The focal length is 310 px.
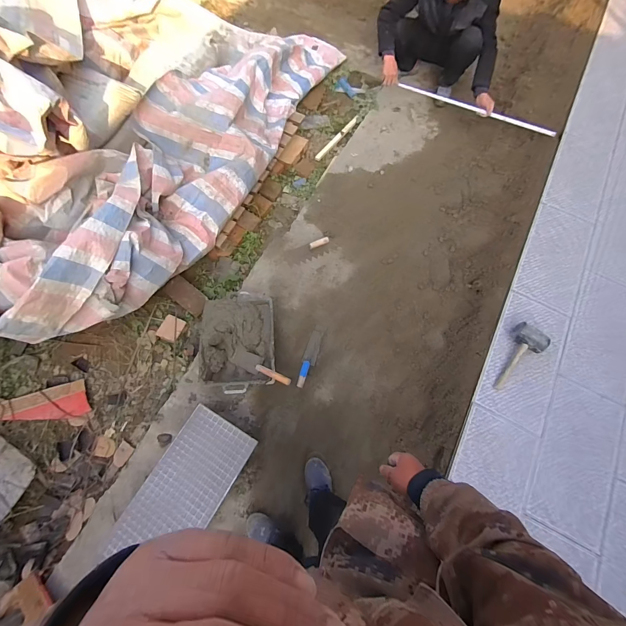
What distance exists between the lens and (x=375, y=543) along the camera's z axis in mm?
457

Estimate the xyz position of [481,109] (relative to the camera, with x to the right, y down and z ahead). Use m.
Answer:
(0.997, -1.205, 1.859)

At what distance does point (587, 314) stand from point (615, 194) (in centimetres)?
76.1

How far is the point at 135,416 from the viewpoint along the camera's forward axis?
1.422 meters

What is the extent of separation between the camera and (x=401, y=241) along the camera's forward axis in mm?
1756

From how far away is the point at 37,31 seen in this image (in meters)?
1.385

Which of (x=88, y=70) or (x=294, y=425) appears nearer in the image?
(x=294, y=425)

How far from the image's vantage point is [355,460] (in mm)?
1356

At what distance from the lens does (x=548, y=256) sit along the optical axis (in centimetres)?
158.9

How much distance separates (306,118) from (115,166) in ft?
4.133

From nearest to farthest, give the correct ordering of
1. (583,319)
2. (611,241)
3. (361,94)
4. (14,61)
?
1. (14,61)
2. (583,319)
3. (611,241)
4. (361,94)

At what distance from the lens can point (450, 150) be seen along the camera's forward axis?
196.9 centimetres

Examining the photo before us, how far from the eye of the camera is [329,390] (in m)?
1.458

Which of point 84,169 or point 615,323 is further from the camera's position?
point 615,323

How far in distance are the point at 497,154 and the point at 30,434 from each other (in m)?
2.814

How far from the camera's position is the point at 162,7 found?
2023 millimetres

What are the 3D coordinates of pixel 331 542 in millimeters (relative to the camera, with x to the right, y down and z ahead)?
(25, 315, 432)

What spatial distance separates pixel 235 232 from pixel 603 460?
1.971 meters

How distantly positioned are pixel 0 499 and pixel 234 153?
1806 mm

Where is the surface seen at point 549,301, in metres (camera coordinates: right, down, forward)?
(1.116, -0.056, 1.483)

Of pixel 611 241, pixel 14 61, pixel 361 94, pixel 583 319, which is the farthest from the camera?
pixel 361 94

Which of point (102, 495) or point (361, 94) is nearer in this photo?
point (102, 495)

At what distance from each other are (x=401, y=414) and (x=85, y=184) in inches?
67.54
